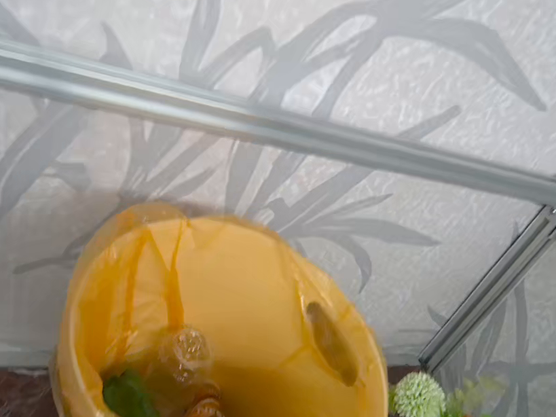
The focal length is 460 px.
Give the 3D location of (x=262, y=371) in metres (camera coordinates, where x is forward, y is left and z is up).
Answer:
(0.521, 0.020, -0.177)

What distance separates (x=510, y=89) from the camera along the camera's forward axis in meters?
0.601

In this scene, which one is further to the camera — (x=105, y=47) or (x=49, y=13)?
(x=105, y=47)

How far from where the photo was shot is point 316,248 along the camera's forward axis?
2.195ft

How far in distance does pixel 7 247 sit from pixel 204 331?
24.7cm

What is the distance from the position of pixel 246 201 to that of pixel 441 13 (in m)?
0.291

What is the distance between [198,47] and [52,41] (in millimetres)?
132

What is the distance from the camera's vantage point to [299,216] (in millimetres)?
623

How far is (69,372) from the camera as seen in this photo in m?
0.279

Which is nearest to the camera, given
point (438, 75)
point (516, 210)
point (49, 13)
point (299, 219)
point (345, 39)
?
point (49, 13)

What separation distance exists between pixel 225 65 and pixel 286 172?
15.5 centimetres

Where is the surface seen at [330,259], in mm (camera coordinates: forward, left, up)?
(696, -75, -74)

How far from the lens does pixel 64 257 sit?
541 mm

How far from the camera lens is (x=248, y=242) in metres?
0.472

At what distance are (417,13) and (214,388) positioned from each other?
45.8 centimetres

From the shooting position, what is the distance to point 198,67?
457 millimetres

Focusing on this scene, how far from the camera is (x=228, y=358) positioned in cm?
53.6

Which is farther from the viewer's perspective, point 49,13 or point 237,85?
point 237,85

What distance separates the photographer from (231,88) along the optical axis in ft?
1.584

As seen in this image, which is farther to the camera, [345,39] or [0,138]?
[345,39]

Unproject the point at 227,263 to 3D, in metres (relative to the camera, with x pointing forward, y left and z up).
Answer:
(0.482, 0.055, -0.056)

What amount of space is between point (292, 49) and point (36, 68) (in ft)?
0.801

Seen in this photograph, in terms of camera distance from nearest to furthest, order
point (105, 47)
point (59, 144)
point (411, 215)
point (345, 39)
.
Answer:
1. point (105, 47)
2. point (59, 144)
3. point (345, 39)
4. point (411, 215)
